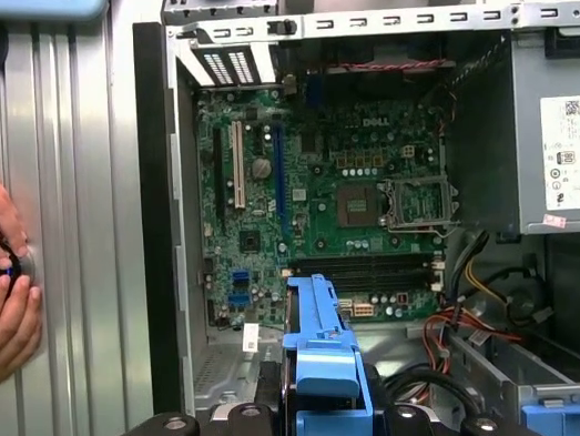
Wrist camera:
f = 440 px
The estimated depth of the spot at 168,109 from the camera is 12 inches.
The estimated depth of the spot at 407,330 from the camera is 18 inches.
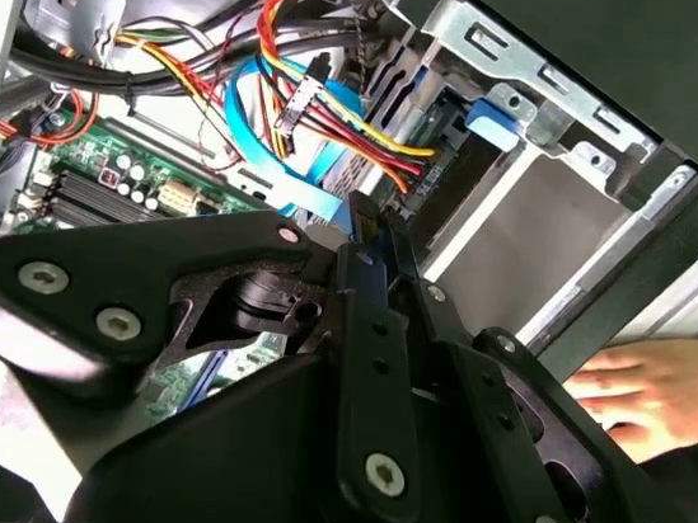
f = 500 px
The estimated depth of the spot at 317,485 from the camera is 3 inches.
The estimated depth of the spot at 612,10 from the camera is 5 inches.
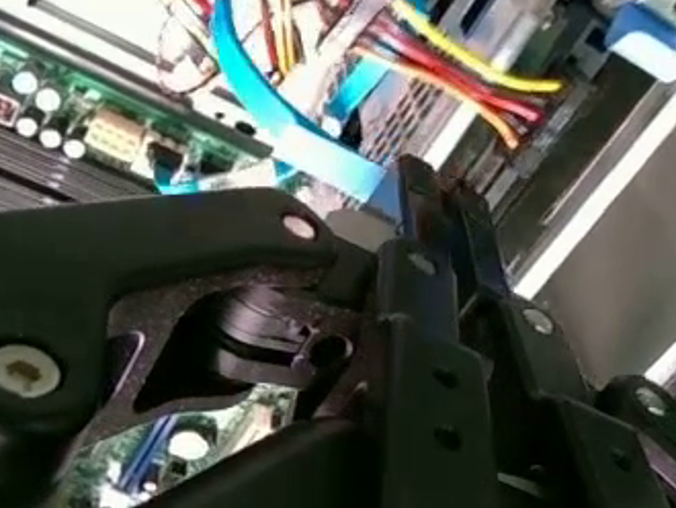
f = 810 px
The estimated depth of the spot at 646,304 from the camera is 10 inches.
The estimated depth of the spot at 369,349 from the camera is 4 inches.
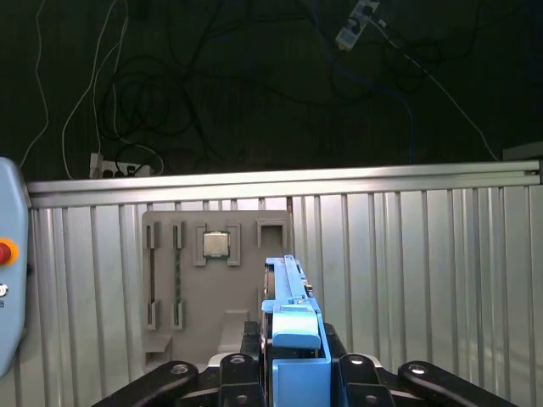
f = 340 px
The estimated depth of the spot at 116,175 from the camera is 49 inches.
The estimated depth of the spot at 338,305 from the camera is 19 inches.
